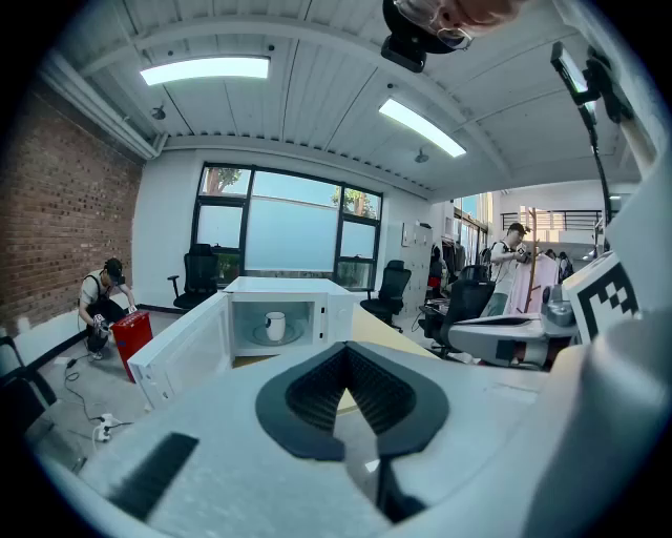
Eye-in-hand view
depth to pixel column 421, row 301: 295 cm.
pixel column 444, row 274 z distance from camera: 308 cm.
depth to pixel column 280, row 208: 256 cm.
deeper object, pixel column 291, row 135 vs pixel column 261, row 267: Pixel column 261, row 267.
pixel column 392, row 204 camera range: 288 cm.
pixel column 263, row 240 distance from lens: 255 cm.
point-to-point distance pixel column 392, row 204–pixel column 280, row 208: 208 cm.
